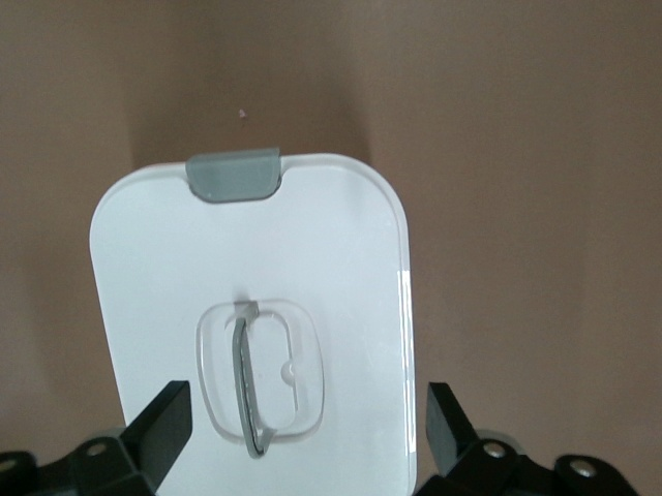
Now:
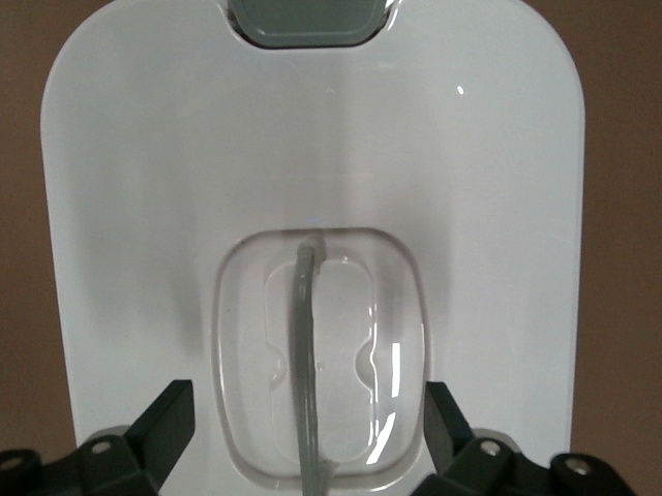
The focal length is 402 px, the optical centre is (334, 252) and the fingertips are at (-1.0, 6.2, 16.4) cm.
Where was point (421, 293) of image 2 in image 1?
[316, 334]
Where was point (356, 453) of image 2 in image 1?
[286, 423]
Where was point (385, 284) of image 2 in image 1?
[295, 329]
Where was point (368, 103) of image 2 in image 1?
[274, 230]
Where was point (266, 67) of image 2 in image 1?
[214, 213]
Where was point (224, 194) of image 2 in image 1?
[197, 283]
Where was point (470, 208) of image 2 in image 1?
[339, 286]
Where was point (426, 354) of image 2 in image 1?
[322, 367]
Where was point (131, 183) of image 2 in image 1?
[143, 278]
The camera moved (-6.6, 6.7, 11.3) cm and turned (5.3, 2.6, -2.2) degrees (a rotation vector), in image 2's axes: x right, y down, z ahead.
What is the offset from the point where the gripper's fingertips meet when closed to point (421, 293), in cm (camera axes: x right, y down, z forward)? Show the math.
Match in image 1: (316, 334)
Lens distortion: small
Without the rotation = (316, 334) rotated by (-5.3, -2.6, 2.2) degrees = (293, 373)
Parallax in x = 293 - 421 = -128 px
Pixels from centre = 293 - 334 = -41 px
Depth = (focal length × move right - pixels from centre × move ahead) / parallax = (402 × (-6.6) - (-41) × 11.3) / (-128) = (-2653.2 - (-463.3)) / (-128) = -2189.9 / (-128) = 17.1 cm
Right of the camera = (x - centre x) × depth / focal length = (421 - 334) × 17.1 / 402 = 3.7 cm
Down from the camera = (y - centre y) × depth / focal length = (293 - 252) × 17.1 / 402 = 1.7 cm
Offset = (right, down, depth) - fingertips = (3.7, 1.7, 17.1) - (-1.0, 6.2, 16.4) = (4.7, -4.5, 0.7) cm
Between the fingers? no
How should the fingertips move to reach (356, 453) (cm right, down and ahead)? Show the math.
Match in image 1: (286, 423)
Lens distortion: small
Without the rotation = (286, 423) rotated by (-5.3, -2.6, 2.2) degrees = (257, 468)
Parallax in x = 257 - 356 = -99 px
Pixels from centre = 257 - 334 = -77 px
Depth = (focal length × move right - pixels from centre × move ahead) / parallax = (402 × (-6.6) - (-77) × 11.3) / (-99) = (-2653.2 - (-870.1)) / (-99) = -1783.1 / (-99) = 18.0 cm
Right of the camera = (x - centre x) × depth / focal length = (356 - 334) × 18.0 / 402 = 1.0 cm
Down from the camera = (y - centre y) × depth / focal length = (453 - 252) × 18.0 / 402 = 9.0 cm
Offset = (right, down, depth) - fingertips = (1.0, 9.0, 18.0) - (-1.0, 6.2, 16.4) = (2.0, 2.8, 1.6) cm
Between the fingers? no
